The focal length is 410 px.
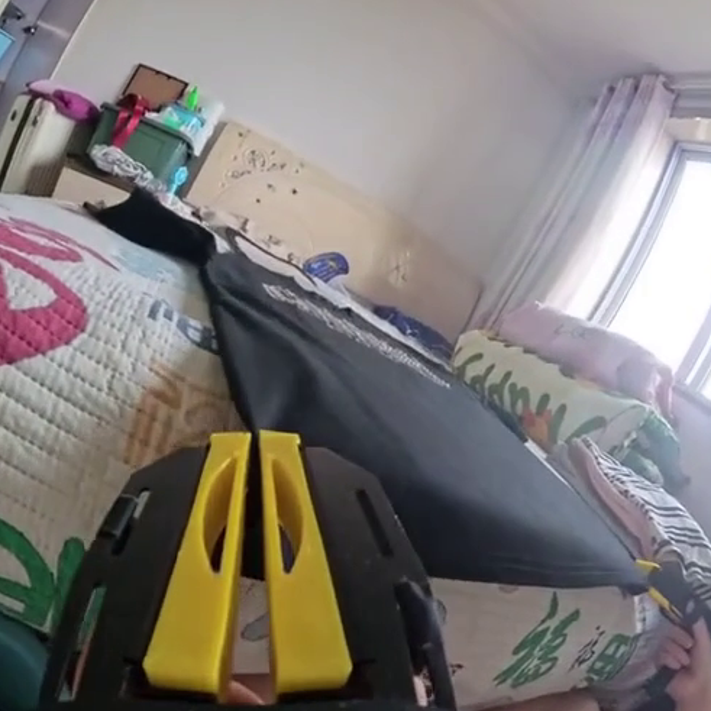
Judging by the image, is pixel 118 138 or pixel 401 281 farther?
pixel 401 281

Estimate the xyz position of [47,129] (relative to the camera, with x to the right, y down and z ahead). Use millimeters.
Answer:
(-1638, -1407, 1716)

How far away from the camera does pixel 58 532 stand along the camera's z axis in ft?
0.56

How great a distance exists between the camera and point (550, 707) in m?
0.47

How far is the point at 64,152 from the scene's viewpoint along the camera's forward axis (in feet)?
6.29

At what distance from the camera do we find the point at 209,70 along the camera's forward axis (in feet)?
7.63

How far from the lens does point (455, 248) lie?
3331mm

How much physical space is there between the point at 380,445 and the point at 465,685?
1.056 feet

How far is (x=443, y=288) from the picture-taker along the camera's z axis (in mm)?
3384

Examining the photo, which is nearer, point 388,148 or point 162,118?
point 162,118

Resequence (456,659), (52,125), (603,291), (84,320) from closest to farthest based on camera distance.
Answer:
1. (84,320)
2. (456,659)
3. (52,125)
4. (603,291)

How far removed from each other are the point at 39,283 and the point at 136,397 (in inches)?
4.18

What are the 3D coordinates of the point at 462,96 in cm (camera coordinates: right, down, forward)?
(92.4, -202.7, 290.0)

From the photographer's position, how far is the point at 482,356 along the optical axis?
78.76 inches

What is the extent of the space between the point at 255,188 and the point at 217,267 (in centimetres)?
229.1

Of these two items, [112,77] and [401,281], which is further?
[401,281]

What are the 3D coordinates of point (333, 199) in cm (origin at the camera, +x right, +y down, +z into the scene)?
(-12.0, -112.3, 286.1)

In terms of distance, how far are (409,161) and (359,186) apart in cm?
44.3

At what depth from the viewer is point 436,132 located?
296.0cm

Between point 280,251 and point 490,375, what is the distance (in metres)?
1.41

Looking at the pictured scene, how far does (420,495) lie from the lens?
27.0 centimetres

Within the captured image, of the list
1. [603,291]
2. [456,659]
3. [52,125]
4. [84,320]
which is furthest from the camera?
[603,291]

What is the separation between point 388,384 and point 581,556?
0.972ft
